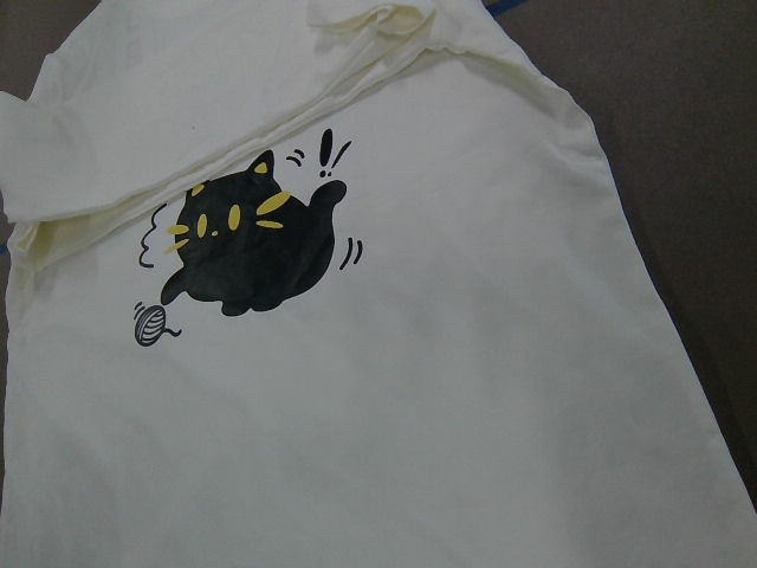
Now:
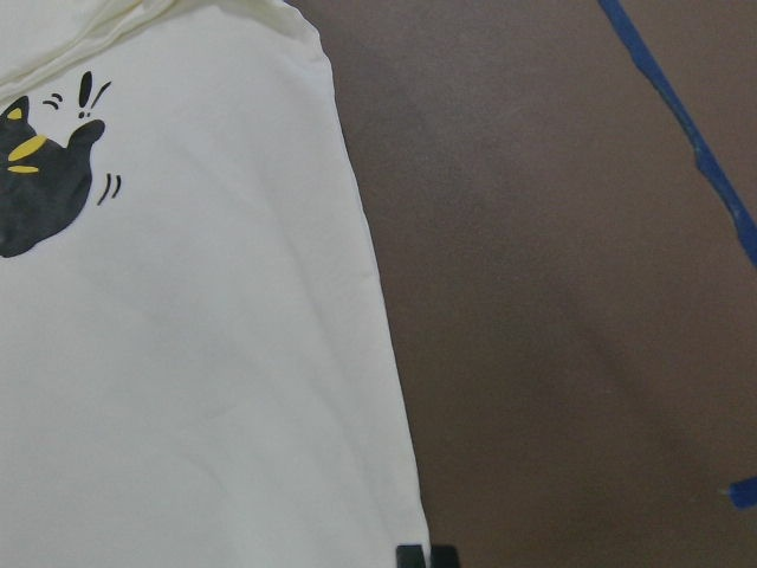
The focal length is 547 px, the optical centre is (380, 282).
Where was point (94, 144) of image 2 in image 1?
[336, 206]
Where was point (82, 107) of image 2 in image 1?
[323, 165]
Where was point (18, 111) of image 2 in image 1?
[263, 166]
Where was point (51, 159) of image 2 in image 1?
[295, 216]
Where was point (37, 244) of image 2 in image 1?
[284, 301]
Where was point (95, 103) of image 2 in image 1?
[336, 163]
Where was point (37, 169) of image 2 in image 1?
[282, 226]
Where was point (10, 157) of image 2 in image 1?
[257, 212]
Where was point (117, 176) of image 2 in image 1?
[358, 242]
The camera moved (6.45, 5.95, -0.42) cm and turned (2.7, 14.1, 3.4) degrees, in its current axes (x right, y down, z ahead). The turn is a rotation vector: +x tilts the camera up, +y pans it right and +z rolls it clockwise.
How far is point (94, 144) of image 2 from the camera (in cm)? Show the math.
Match in image 1: (336, 206)
Lens distortion: small
With the camera's turn undone = (336, 206) rotated by (-2.7, -14.1, -3.4) degrees = (192, 236)
Parallax in x = 192 - 94 = 98 px
Pixels from centre = 192 - 380 = -188 px
Depth = (focal length * move right - pixels from centre * move ahead) / parallax = (547 * 6.45 - (-188) * (-0.42)) / 98 = (3528.15 - 78.96) / 98 = 3449.19 / 98 = 35.2 cm
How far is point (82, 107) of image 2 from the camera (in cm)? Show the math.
Match in image 1: (323, 165)
Lens distortion: small
With the camera's turn undone = (323, 165) rotated by (-2.7, -14.1, -3.4) degrees = (175, 194)
Parallax in x = 175 - 82 = 93 px
Pixels from centre = 175 - 380 = -205 px
Depth = (focal length * move right - pixels from centre * move ahead) / parallax = (547 * 6.45 - (-205) * (-0.42)) / 93 = (3528.15 - 86.1) / 93 = 3442.05 / 93 = 37.0 cm
